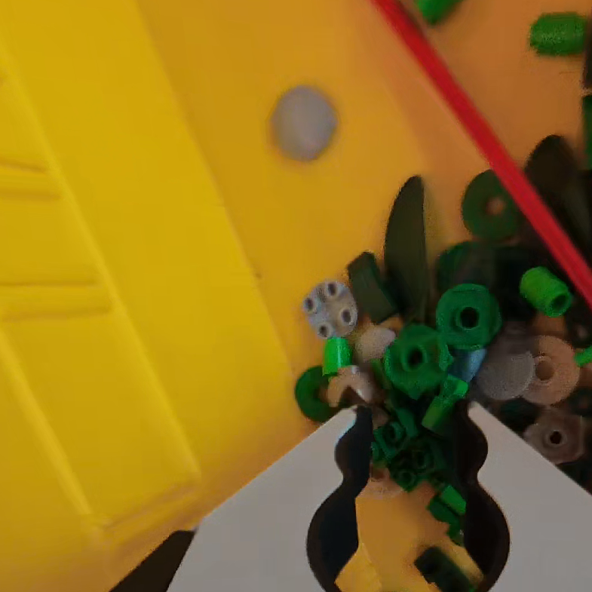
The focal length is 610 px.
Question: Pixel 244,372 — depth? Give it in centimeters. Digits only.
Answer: 16.4

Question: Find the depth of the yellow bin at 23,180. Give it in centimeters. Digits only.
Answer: 14.0

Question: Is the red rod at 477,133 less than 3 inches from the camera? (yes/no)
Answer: No

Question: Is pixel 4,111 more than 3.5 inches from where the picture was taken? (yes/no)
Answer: Yes

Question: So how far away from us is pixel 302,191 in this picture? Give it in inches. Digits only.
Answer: 6.9

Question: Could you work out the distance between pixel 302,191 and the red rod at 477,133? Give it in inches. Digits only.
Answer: 1.9

